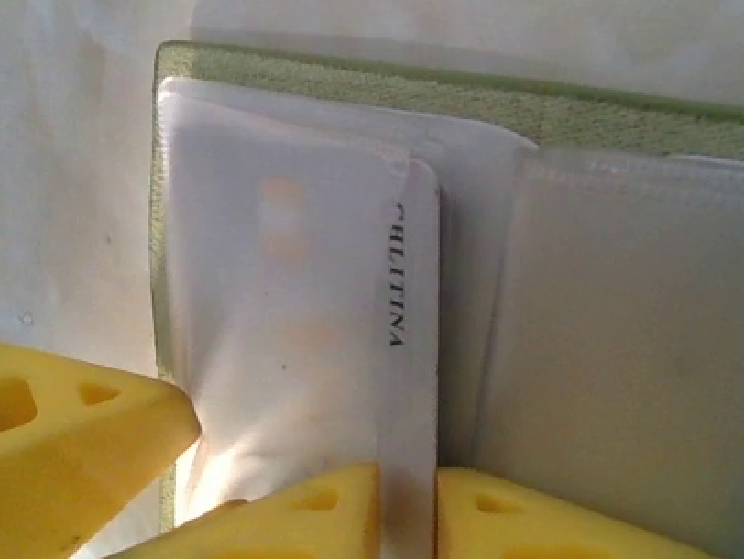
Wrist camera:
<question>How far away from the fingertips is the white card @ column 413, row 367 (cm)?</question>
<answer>1.7</answer>
